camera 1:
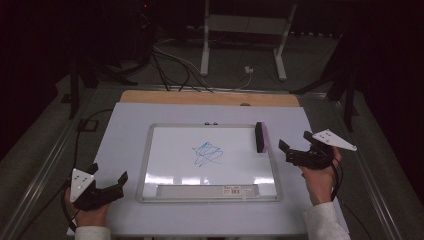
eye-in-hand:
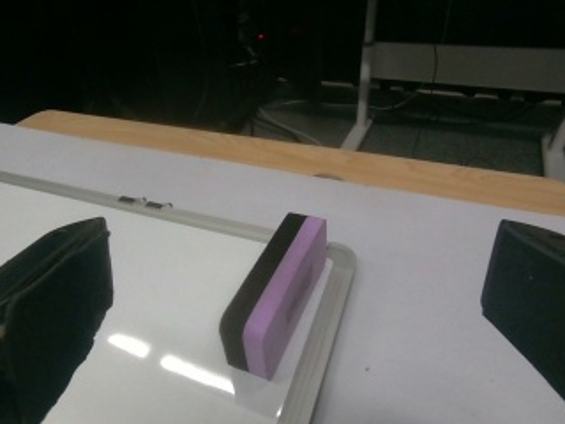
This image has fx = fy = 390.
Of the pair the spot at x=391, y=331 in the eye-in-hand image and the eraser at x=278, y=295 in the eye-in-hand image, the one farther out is the spot at x=391, y=331 in the eye-in-hand image.
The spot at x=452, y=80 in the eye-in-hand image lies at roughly 158.5 cm from the camera.
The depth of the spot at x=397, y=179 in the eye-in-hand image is 44.9 cm.
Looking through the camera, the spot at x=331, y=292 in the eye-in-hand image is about 28.6 cm away.
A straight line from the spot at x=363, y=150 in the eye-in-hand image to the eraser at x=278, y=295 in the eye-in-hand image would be 162.7 cm long.
